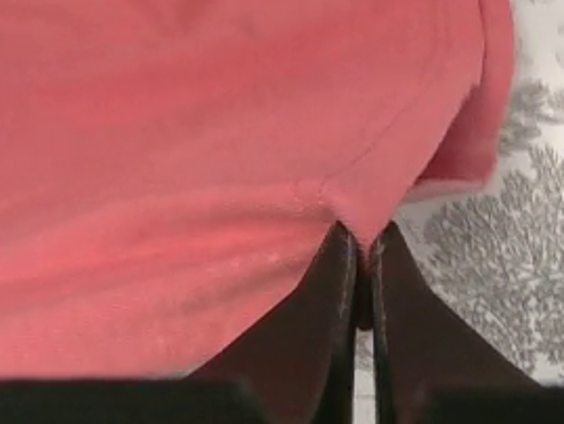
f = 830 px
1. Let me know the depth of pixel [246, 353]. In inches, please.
Around 3.6 inches.
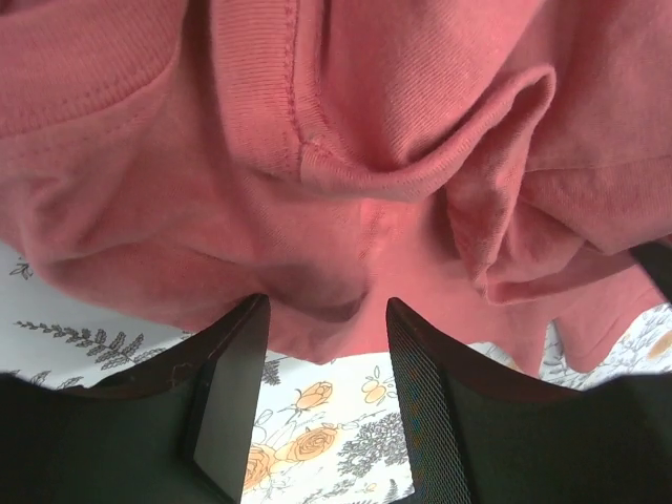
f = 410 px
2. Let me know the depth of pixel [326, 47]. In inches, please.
Around 3.7 inches.
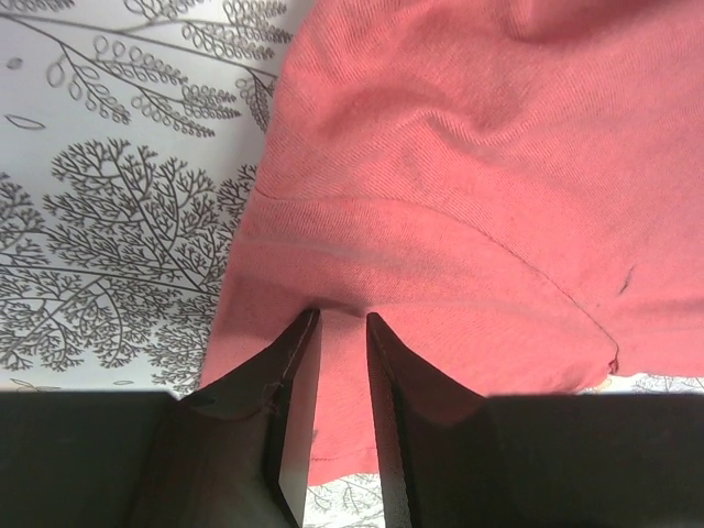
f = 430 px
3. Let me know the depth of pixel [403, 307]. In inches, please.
Around 6.2 inches.
